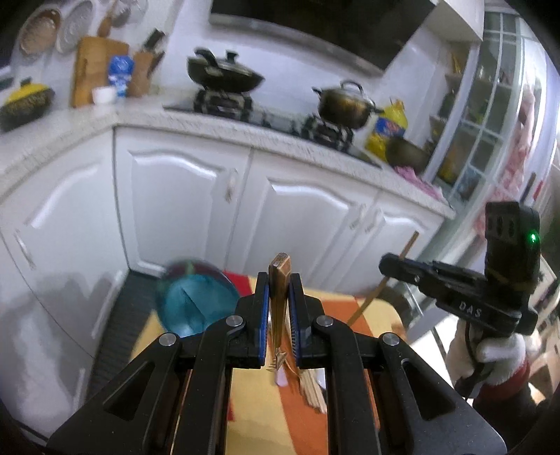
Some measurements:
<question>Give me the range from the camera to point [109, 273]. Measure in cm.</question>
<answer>Maybe 63.1 centimetres.</answer>
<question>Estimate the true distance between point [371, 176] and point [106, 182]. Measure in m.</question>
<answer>That's roughly 0.853 metres.</answer>
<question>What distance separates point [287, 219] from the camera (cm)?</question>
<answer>I'd estimate 72.5 centimetres.</answer>
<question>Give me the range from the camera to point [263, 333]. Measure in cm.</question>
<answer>Depth: 7.5 centimetres.</answer>
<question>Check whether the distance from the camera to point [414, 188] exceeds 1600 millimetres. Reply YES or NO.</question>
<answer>NO.</answer>
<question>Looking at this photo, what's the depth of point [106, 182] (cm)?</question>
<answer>I'd say 52.5 centimetres.</answer>
